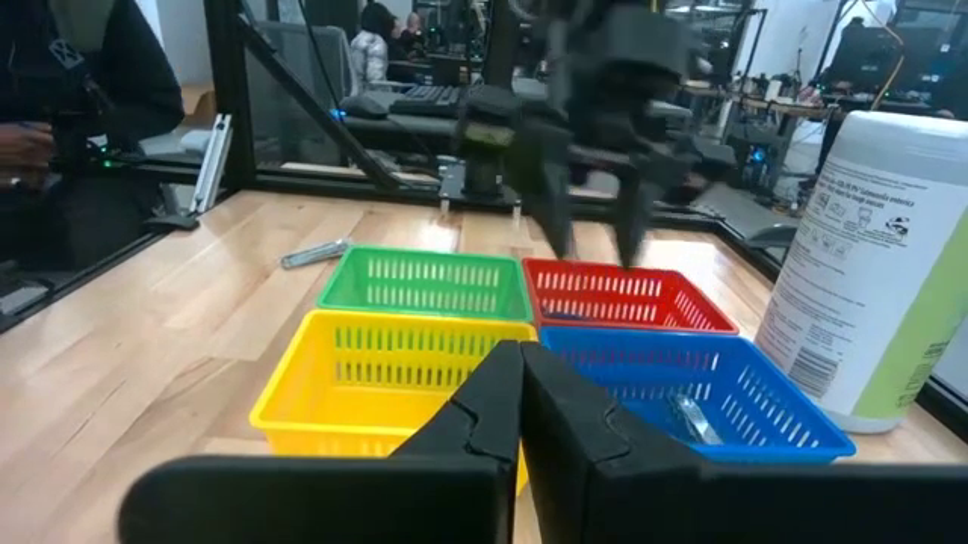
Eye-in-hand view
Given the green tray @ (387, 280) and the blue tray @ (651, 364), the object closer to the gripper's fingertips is the blue tray.
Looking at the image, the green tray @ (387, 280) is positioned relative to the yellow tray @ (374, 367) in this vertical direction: up.
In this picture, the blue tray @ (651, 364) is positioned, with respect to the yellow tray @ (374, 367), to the right.
